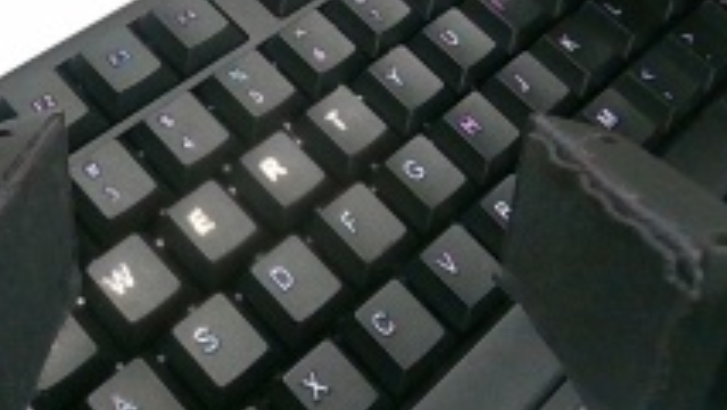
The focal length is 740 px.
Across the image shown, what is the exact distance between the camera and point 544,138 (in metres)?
0.104

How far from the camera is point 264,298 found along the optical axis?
137 mm

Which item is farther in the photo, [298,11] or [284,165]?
[298,11]

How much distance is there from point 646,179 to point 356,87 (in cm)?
8.6

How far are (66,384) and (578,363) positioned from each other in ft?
0.266

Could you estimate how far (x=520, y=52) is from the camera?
0.614ft

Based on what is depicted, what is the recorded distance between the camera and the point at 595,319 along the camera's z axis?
9.3 centimetres

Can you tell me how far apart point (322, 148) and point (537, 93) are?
0.052 m

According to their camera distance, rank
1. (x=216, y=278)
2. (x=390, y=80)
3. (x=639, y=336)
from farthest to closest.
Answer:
(x=390, y=80) > (x=216, y=278) > (x=639, y=336)

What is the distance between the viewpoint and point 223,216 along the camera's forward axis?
0.141 metres

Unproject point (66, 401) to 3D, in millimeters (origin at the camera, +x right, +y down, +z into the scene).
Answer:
(-51, 34, 120)

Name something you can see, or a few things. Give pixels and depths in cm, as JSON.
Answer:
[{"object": "letter keys", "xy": [203, 227], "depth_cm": 13.8}]

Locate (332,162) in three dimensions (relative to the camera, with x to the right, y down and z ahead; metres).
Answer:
(-0.007, -0.009, 0.156)

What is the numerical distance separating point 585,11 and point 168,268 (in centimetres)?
12.2

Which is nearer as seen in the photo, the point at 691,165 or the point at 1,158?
the point at 1,158

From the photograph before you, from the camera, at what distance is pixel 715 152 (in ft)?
0.603

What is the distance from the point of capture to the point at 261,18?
17.0 centimetres

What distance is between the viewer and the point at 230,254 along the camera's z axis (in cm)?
13.8
